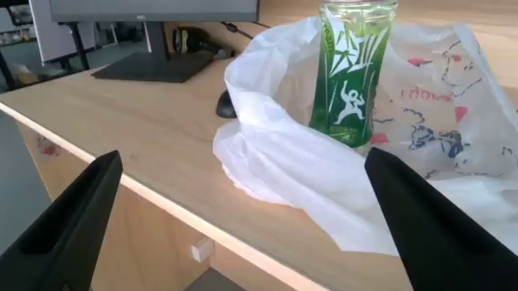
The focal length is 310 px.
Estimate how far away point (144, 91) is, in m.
0.65
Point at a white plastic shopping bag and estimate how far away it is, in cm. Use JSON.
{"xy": [449, 125], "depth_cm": 34.7}
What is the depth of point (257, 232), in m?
0.32
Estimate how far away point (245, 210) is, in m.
0.34
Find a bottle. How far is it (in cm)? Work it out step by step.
Pixel: (357, 19)
Endpoints: (319, 65), (378, 77)
Apparent span = √((378 - 319)² + (77 - 65)²) = 60 px
Real span ≈ 5.7 cm
Depth = focal length · real span / apparent span = 310 · 5.7 / 60 = 29.4 cm
